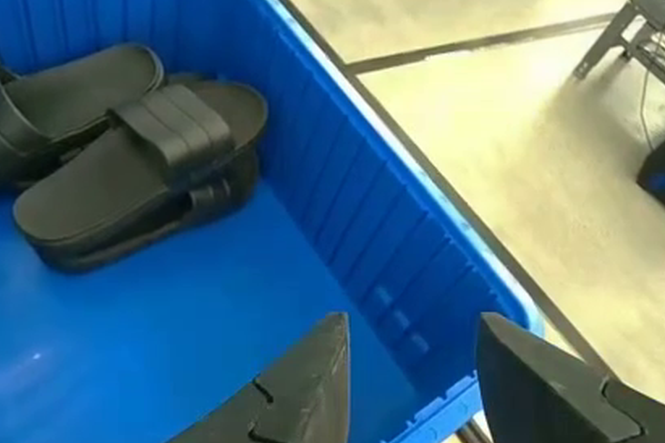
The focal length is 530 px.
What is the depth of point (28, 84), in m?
0.542
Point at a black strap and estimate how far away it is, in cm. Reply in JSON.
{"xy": [180, 128], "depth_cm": 51.2}
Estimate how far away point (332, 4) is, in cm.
260.1
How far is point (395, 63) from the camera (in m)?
2.490
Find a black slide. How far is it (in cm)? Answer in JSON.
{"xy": [8, 120], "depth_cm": 49.0}
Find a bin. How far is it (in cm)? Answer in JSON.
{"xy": [26, 359], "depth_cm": 47.2}
